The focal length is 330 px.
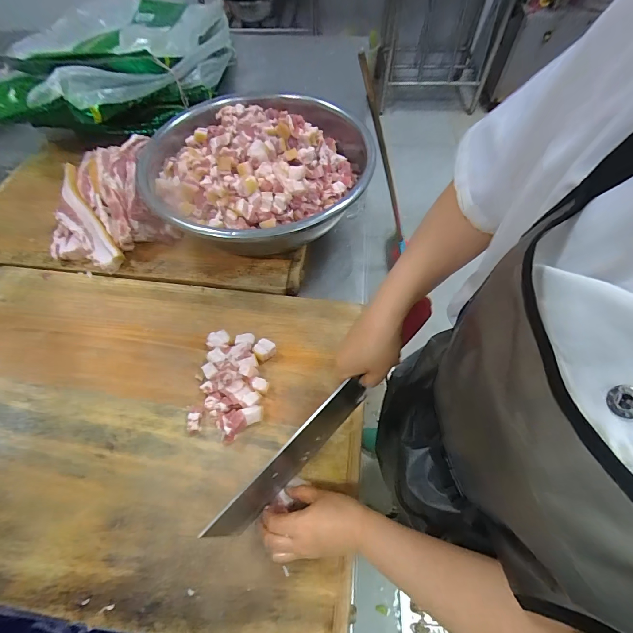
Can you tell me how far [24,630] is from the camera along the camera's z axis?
42.7 cm

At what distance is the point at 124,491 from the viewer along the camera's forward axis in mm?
431

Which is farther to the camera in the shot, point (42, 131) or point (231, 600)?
point (42, 131)

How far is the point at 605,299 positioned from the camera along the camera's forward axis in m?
0.152

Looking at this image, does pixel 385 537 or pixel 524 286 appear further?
pixel 385 537

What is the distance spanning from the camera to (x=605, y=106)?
7.65 inches

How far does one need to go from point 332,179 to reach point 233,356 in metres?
0.361

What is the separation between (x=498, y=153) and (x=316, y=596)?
19.08 inches

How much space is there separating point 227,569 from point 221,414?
0.180 m

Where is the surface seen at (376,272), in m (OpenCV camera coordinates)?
(0.301, -0.221, 1.668)

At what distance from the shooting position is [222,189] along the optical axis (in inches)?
20.74

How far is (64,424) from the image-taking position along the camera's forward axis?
478 millimetres

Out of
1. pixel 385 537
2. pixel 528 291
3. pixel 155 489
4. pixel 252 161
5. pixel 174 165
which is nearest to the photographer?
pixel 528 291

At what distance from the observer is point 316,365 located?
515mm

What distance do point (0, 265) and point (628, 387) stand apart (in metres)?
0.881

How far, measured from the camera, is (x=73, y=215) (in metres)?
0.609

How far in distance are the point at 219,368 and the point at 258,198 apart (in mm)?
267

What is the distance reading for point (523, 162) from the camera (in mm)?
252

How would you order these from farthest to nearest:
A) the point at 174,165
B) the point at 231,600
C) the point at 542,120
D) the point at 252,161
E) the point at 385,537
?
the point at 174,165 → the point at 252,161 → the point at 231,600 → the point at 385,537 → the point at 542,120

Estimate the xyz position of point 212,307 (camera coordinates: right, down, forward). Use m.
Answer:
(-0.180, -0.015, 0.573)

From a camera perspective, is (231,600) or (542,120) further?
(231,600)

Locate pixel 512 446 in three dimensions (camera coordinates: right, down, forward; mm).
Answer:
(112, 74, 190)

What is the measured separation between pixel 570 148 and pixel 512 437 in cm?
18.8
